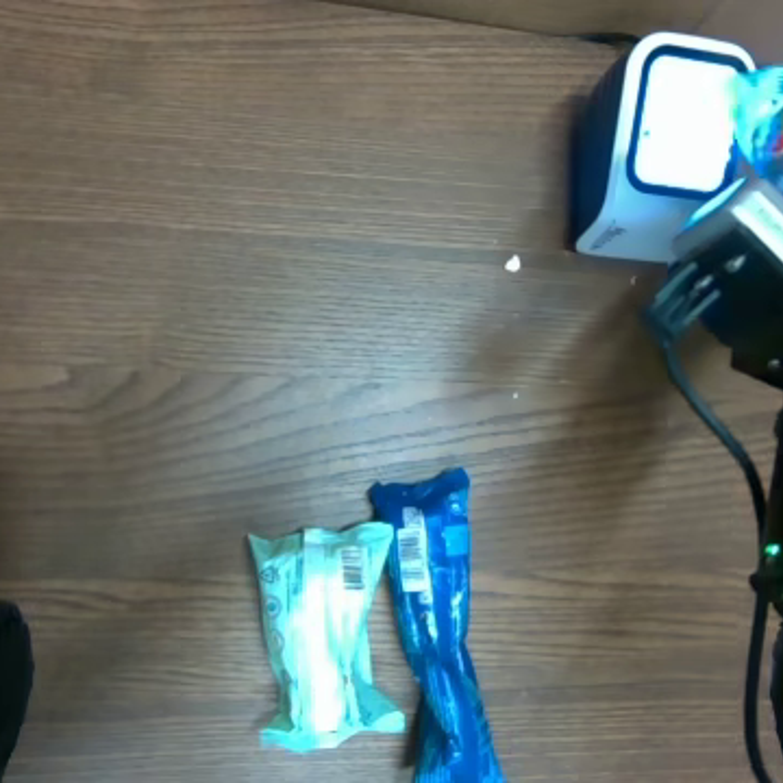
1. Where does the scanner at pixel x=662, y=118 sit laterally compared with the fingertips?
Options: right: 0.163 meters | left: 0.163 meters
right: 0.163 meters
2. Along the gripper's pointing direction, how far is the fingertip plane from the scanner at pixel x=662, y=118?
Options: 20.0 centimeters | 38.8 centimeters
38.8 centimeters
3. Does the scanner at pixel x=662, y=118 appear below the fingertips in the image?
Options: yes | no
no
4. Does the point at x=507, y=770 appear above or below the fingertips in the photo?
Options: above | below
below
